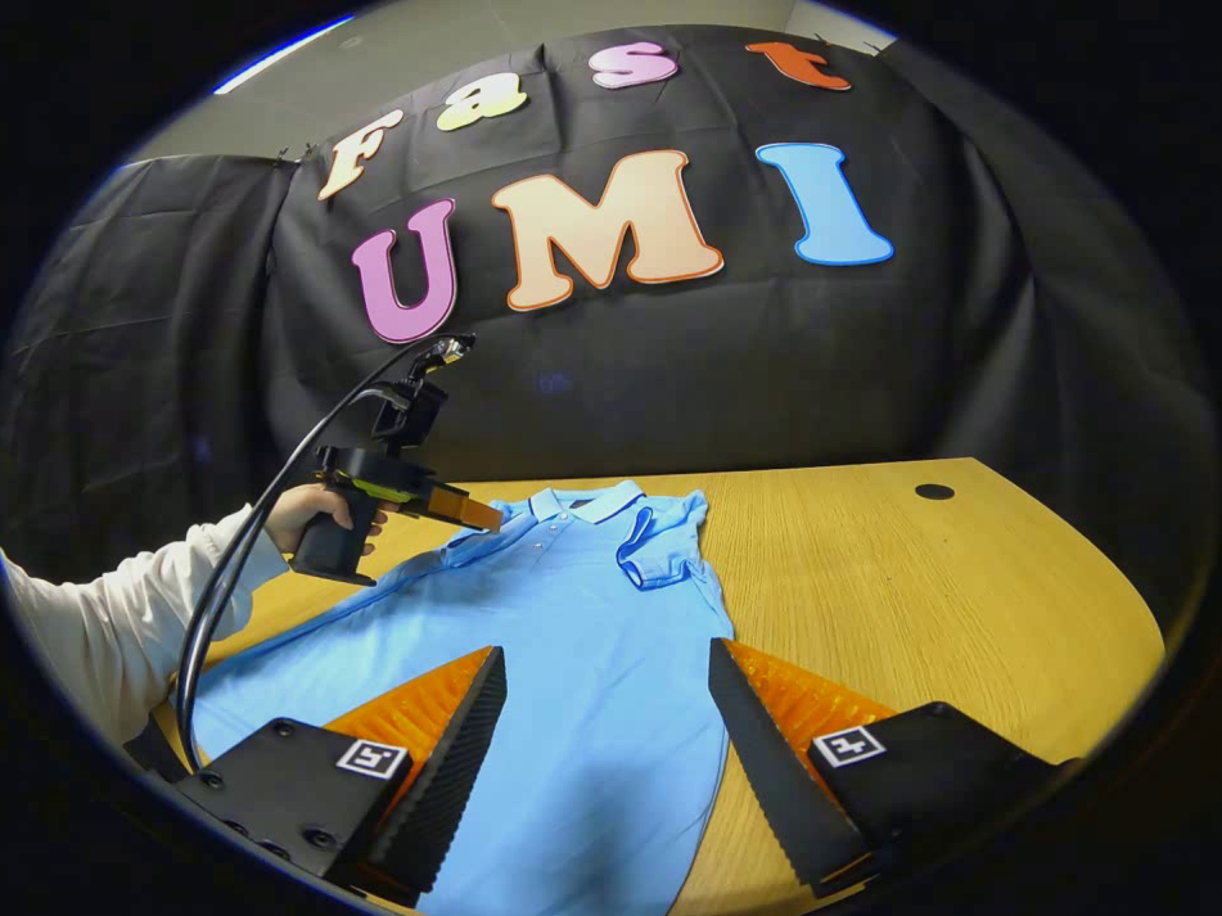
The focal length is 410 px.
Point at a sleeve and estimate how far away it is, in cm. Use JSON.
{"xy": [658, 554], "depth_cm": 37.3}
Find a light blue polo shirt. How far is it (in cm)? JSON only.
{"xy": [578, 589], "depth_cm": 35.7}
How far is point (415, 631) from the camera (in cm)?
30.7
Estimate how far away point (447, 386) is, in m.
0.714
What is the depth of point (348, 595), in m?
0.370
